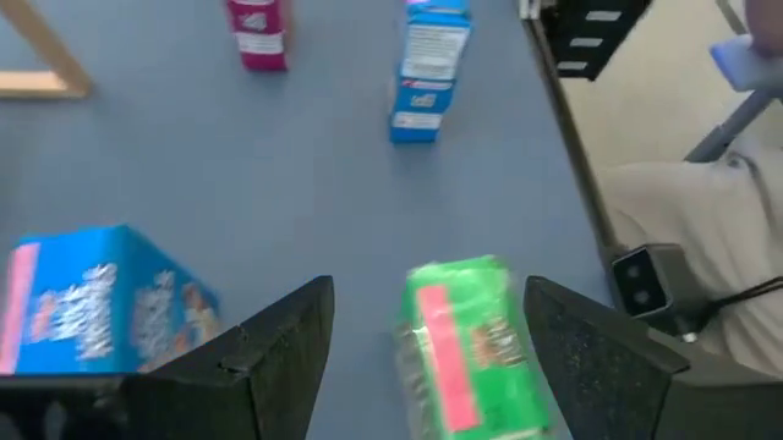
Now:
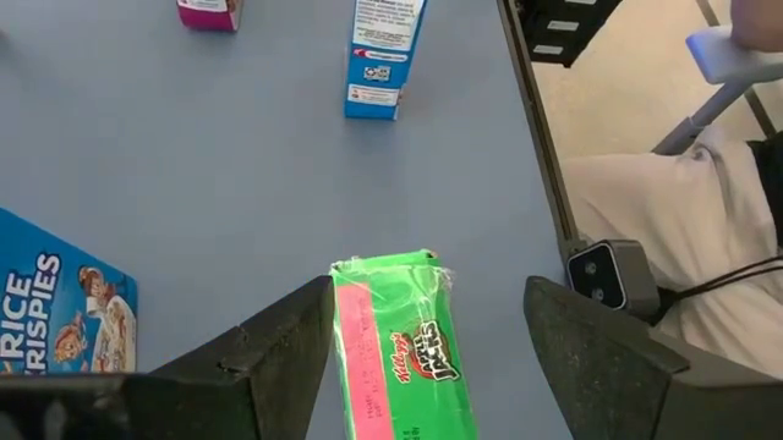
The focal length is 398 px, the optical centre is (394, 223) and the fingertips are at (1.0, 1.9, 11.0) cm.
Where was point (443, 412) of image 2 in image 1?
[518, 391]
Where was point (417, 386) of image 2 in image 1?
[494, 371]
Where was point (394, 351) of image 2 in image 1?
[472, 342]
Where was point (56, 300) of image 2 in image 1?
[171, 310]
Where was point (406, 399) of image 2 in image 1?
[486, 381]
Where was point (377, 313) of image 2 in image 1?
[454, 310]
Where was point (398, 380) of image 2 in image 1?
[478, 366]
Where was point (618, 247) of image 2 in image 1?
[658, 251]
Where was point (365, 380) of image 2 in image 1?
[450, 367]
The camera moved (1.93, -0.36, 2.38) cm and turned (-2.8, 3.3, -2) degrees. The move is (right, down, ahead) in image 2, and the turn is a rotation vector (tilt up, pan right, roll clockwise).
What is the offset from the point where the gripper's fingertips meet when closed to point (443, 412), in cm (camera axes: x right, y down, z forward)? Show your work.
Same point in image 1: (518, 391)
Lens distortion: small
With the camera's turn undone = (518, 391) rotated by (2.8, -3.3, 2) degrees = (486, 370)
Disparity in x = 486 - 443 = 43 px
Pixels from centre = 486 - 394 = 92 px
Depth = (focal length · move right - pixels from centre · move ahead) / disparity = (398 · 1.93 - 92 · 2.38) / 43 = (768.14 - 218.96) / 43 = 549.18 / 43 = 12.8 cm
Right of the camera = (x - centre x) · depth / focal length = (443 - 394) · 12.8 / 398 = 1.6 cm
Down from the camera = (y - centre y) · depth / focal length = (412 - 223) · 12.8 / 398 = 6.1 cm
From the fingertips = (right, down, depth) - fingertips = (1.6, 6.1, 12.8) - (1.0, 1.9, 11.0) = (0.6, 4.2, 1.8) cm
Between the fingers? no
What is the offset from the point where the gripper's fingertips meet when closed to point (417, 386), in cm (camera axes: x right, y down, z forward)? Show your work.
Same point in image 1: (494, 371)
Lens distortion: small
With the camera's turn undone = (494, 371) rotated by (2.8, -3.3, 2) degrees = (464, 350)
Disparity in x = 464 - 417 = 47 px
Pixels from centre = 464 - 394 = 70 px
Depth = (focal length · move right - pixels from centre · move ahead) / disparity = (398 · 1.93 - 70 · 2.38) / 47 = (768.14 - 166.6) / 47 = 601.54 / 47 = 12.8 cm
Right of the camera = (x - centre x) · depth / focal length = (417 - 394) · 12.8 / 398 = 0.7 cm
Down from the camera = (y - centre y) · depth / focal length = (386 - 223) · 12.8 / 398 = 5.2 cm
From the fingertips = (right, down, depth) - fingertips = (0.7, 5.2, 12.8) - (1.0, 1.9, 11.0) = (-0.3, 3.3, 1.8) cm
Between the fingers? no
